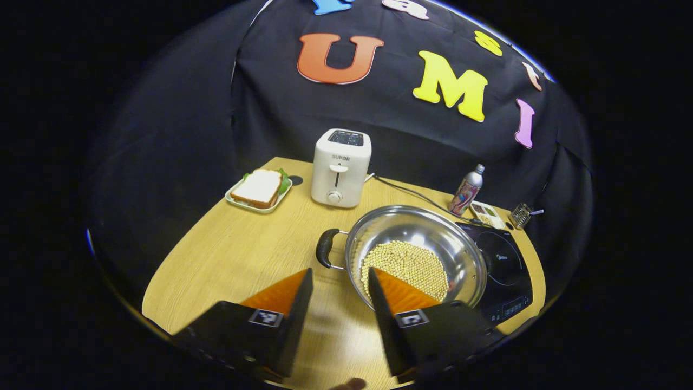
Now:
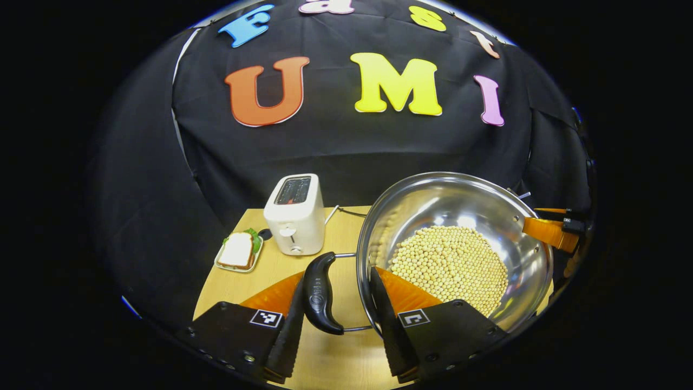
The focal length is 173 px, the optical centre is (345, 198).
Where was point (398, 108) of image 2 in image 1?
[449, 105]
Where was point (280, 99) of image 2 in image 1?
[348, 65]
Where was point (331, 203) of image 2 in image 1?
hidden
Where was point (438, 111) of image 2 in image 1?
[481, 118]
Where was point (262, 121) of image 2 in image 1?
[324, 78]
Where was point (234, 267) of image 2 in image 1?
[249, 203]
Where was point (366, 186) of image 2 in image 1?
[403, 165]
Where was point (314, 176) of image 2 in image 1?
[365, 135]
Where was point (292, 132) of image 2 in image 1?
[348, 96]
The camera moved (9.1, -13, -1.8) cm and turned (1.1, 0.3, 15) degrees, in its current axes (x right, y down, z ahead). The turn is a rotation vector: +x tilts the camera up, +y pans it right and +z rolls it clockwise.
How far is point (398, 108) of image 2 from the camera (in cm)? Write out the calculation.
Match in image 1: (449, 105)
Lens distortion: too large to triangulate
Depth by eye ≈ 52.0 cm
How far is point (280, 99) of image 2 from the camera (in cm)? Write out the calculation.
Match in image 1: (348, 65)
Lens distortion: too large to triangulate
Depth by eye ≈ 46.0 cm
